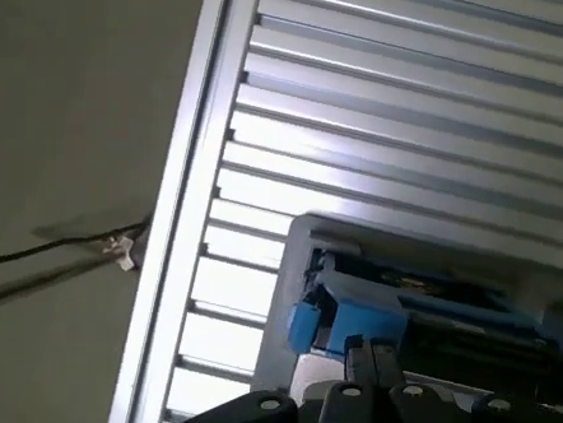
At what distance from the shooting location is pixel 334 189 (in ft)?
1.113

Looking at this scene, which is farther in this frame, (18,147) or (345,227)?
(18,147)

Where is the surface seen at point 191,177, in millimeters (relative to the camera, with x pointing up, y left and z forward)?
(23, 60, 350)

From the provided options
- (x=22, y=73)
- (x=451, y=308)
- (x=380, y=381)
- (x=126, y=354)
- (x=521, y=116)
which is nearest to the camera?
(x=380, y=381)

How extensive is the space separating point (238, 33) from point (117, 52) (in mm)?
948

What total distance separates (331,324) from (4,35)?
1.298 meters

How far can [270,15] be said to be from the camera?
1.123 feet

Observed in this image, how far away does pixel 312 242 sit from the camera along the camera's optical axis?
1.095ft

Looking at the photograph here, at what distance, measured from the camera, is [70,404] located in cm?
122.6

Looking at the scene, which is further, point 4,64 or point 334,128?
point 4,64

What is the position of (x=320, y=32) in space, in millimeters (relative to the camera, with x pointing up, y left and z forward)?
(121, -27, 339)

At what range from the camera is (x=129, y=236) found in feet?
3.872

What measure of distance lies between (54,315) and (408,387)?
1253 millimetres

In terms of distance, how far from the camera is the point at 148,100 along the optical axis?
1.182m

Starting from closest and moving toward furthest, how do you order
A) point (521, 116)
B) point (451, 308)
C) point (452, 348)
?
point (452, 348) < point (451, 308) < point (521, 116)

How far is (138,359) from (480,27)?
32.4cm

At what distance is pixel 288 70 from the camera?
341mm

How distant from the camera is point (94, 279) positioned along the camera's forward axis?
1.210 meters

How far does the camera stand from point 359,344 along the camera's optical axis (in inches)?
6.38

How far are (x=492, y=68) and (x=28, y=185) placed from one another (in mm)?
1144

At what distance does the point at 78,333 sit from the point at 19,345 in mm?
146

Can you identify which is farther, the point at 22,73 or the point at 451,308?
the point at 22,73

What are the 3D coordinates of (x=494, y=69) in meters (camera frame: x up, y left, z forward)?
(0.096, -0.144, 0.326)
